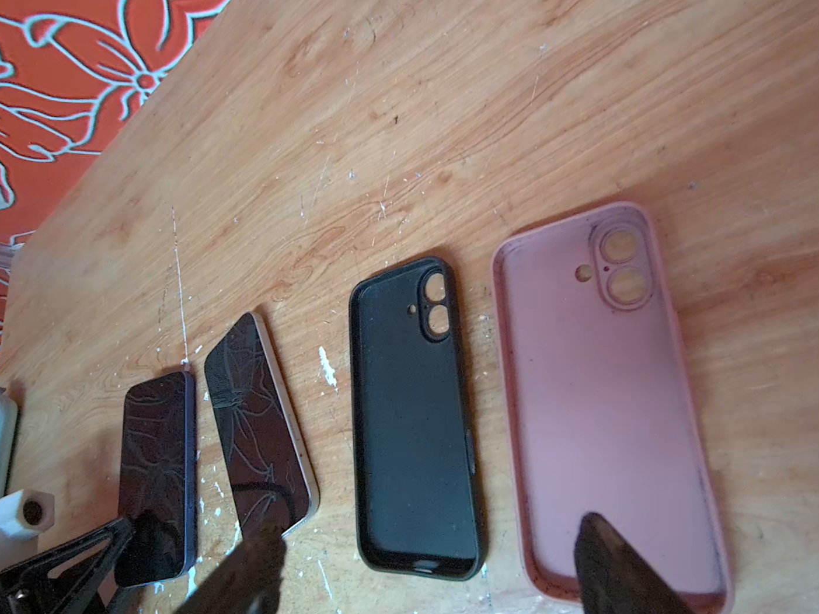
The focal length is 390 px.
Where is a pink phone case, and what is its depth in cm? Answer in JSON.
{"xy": [605, 442], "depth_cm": 16.5}
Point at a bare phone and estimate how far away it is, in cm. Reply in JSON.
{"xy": [275, 490], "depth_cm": 25.2}
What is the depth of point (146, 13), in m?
0.455
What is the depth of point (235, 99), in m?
0.385
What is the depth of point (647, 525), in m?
0.153
